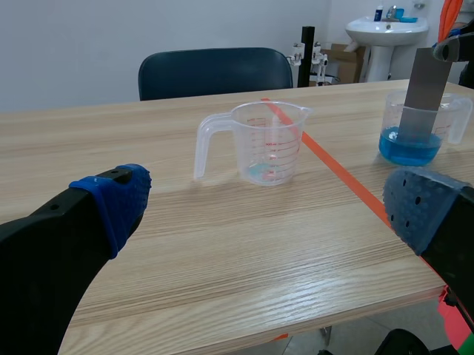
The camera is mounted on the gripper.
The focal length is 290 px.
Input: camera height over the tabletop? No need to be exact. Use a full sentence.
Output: The camera is 21 centimetres above the tabletop.
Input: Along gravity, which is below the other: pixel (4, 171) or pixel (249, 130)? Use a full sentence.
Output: Of pixel (4, 171) and pixel (249, 130), pixel (4, 171) is lower.
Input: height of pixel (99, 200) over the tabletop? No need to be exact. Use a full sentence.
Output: Measured up from the tabletop, pixel (99, 200) is at 16 centimetres.
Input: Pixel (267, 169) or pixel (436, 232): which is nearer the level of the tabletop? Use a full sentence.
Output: Of pixel (267, 169) and pixel (436, 232), pixel (267, 169) is lower.
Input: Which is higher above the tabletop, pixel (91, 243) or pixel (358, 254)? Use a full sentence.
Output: The one that's higher is pixel (91, 243).
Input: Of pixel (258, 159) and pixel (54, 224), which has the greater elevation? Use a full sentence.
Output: Of pixel (258, 159) and pixel (54, 224), pixel (54, 224) is higher.
